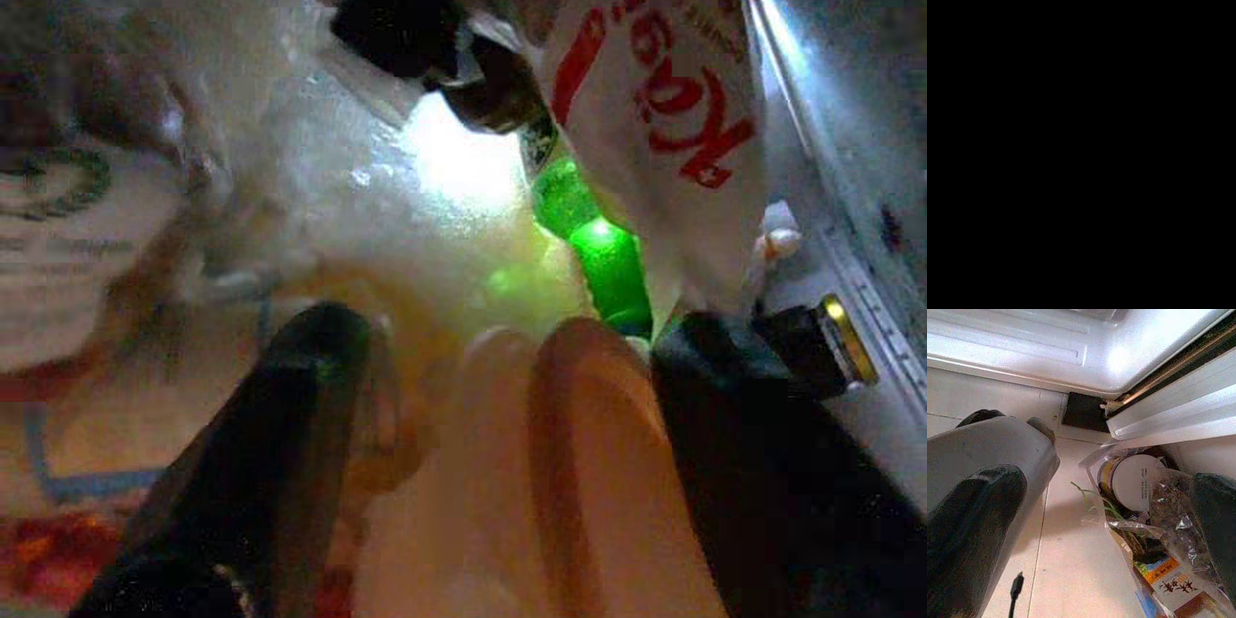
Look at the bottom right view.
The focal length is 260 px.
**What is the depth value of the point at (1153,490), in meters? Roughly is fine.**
0.48 metres.

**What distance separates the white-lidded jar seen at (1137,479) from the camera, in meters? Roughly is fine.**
Around 0.49 metres.

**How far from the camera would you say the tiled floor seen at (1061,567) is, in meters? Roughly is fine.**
0.58 metres or so.

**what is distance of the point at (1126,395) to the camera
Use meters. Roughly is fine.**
The point at (1126,395) sits about 0.43 metres away.

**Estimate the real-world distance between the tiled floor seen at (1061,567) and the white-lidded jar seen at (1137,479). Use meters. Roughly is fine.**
Estimated: 0.26 metres.

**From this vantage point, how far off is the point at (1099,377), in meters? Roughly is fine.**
Approximately 0.47 metres.

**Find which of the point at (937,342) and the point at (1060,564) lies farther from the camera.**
The point at (1060,564) is more distant.

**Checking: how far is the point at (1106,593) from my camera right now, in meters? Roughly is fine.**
The depth is 0.59 metres.

